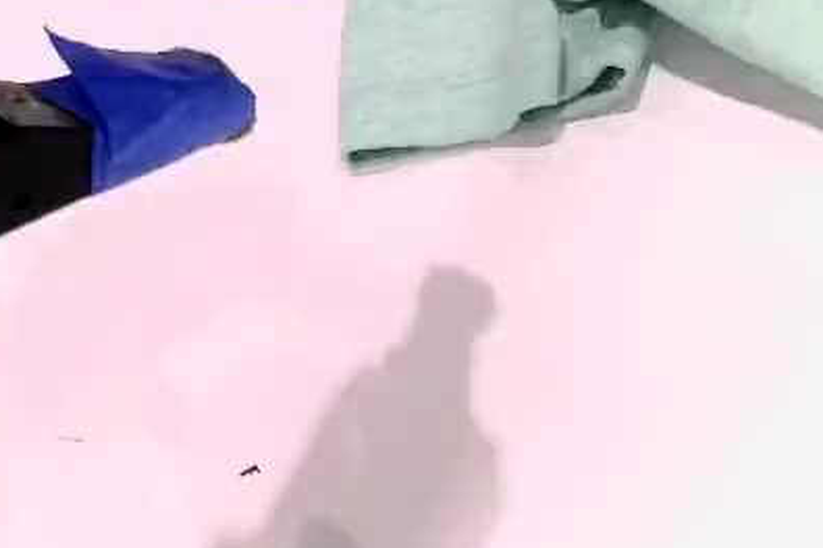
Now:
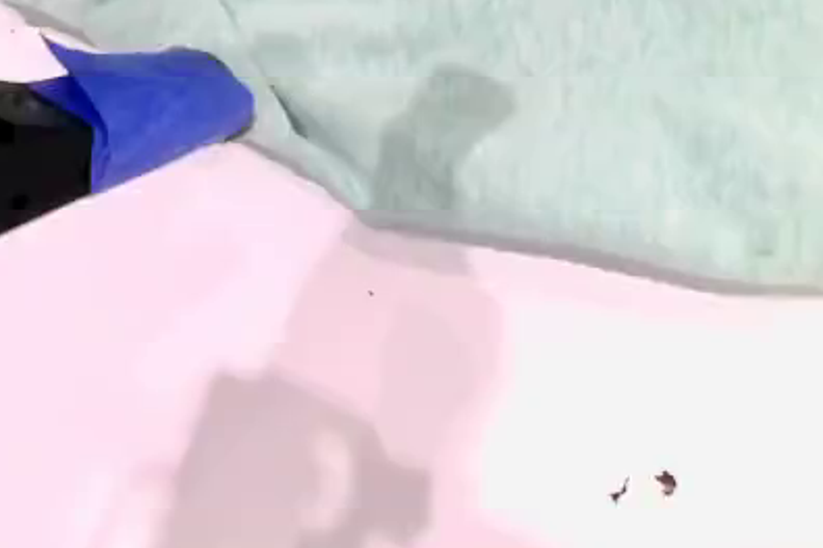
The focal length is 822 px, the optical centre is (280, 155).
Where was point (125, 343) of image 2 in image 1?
[508, 334]
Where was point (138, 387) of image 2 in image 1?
[519, 392]
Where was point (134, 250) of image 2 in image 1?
[545, 224]
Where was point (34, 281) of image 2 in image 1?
[370, 226]
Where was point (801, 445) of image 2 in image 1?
out of view
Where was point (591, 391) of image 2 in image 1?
out of view
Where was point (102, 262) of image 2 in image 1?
[488, 228]
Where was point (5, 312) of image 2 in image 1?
[315, 253]
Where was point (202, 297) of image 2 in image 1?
[654, 308]
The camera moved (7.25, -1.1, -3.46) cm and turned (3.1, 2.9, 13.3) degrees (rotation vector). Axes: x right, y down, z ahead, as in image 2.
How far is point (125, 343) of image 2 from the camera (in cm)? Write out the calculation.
In image 1: (508, 334)
Lens distortion: small
Without the rotation = (508, 334) rotated by (-3.1, -2.9, -13.3) degrees = (506, 325)
Disparity in x = 506 - 125 = 381 px
Pixels from centre = 506 - 280 = 226 px
Depth = (focal length · move right - pixels from centre · move ahead) / disparity = (822 · 7.25 - 226 · (-3.46)) / 381 = (5959.5 - (-781.96)) / 381 = 6741.46 / 381 = 17.7 cm
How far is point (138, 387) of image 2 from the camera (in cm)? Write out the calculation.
In image 1: (519, 392)
Lens distortion: small
Without the rotation = (519, 392) rotated by (-3.1, -2.9, -13.3) degrees = (531, 380)
Disparity in x = 531 - 138 = 393 px
Pixels from centre = 531 - 280 = 251 px
Depth = (focal length · move right - pixels from centre · move ahead) / disparity = (822 · 7.25 - 251 · (-3.46)) / 393 = (5959.5 - (-868.46)) / 393 = 6827.96 / 393 = 17.4 cm
